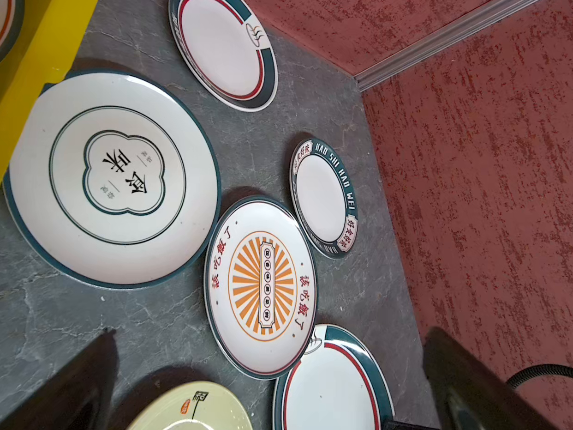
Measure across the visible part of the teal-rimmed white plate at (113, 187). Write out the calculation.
Physical size ≈ 17.8 cm
Edges: (77, 279), (157, 84)
Size in pixels = √((157 - 77)² + (279 - 84)²) = 211 px
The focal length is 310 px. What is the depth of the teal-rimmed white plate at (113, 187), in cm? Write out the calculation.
Distance from the camera = focal length · physical size / size in pixels = 310 · 17.8 / 211 = 26.2 cm
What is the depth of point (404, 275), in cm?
67.1
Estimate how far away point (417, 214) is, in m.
0.74
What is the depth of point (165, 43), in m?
0.36
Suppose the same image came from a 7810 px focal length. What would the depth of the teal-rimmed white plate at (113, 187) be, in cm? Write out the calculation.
Distance from the camera = focal length · physical size / size in pixels = 7810 · 17.8 / 211 = 658.9 cm
